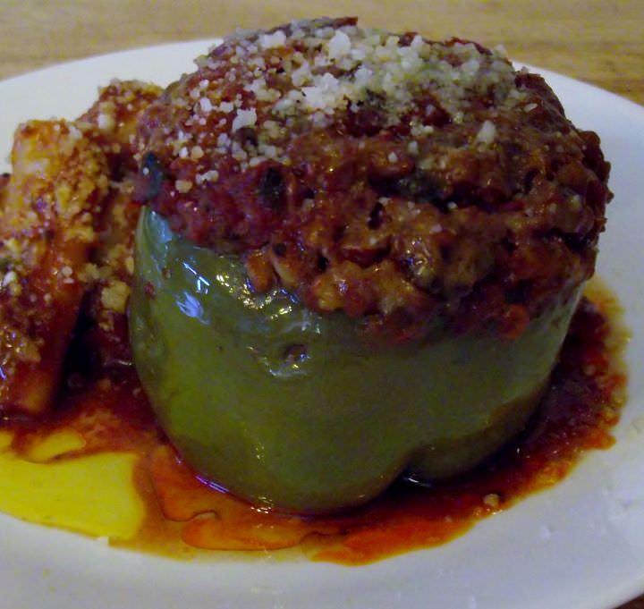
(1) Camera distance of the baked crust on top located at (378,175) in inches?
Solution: 8.5 inches
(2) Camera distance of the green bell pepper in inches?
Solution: 8.9 inches
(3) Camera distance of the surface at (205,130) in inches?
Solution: 8.8 inches
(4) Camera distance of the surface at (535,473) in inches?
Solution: 10.0 inches
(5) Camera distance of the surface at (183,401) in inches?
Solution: 9.7 inches
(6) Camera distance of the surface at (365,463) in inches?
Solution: 9.4 inches
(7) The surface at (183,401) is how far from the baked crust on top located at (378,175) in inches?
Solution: 2.6 inches
